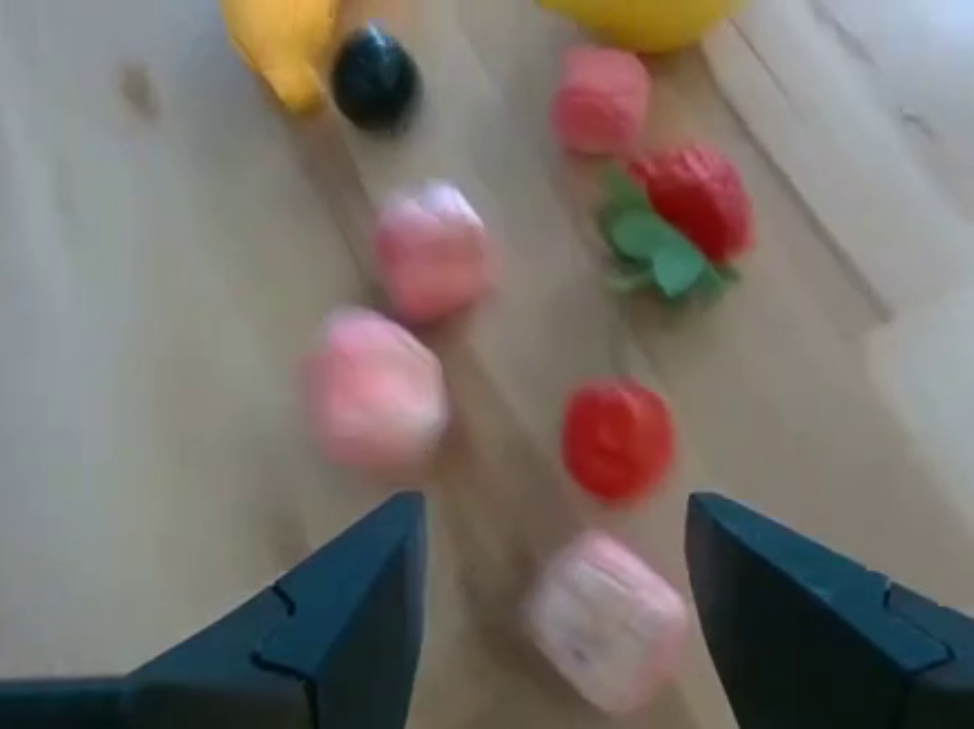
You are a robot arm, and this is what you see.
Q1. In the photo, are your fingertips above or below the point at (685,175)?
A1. below

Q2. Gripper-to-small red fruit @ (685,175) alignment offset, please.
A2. right by 2.7 cm and up by 4.6 cm

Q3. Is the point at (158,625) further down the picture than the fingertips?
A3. yes

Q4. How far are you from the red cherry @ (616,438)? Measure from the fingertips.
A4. 4.2 cm

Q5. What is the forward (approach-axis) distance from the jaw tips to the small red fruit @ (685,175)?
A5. 6.6 cm

